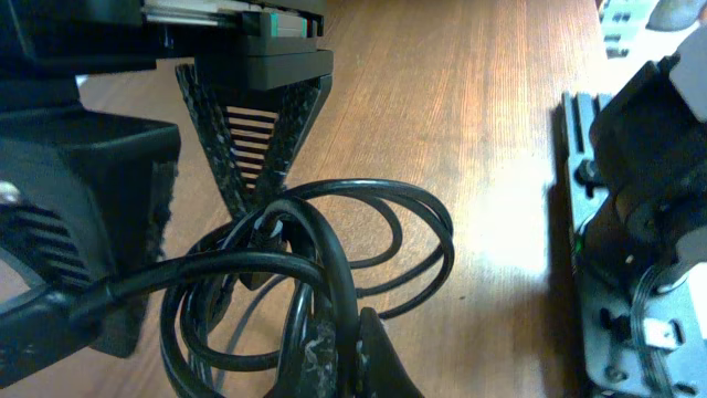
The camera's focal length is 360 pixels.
closer one? the spot at pixel <671, 355> / the spot at pixel <373, 354>
spot at pixel <373, 354>
closer one? the spot at pixel <310, 19> / the spot at pixel <488, 123>
spot at pixel <310, 19>
closer one? the spot at pixel <28, 274> / the spot at pixel <622, 372>
spot at pixel <28, 274>
How far into the scene is the spot at pixel <154, 21>, counting from the camera? Report lengths in m.
0.074
Taking depth into account, what's the distance between the spot at pixel <154, 21> and the spot at pixel <622, 372>? Report lengths in m.
0.300
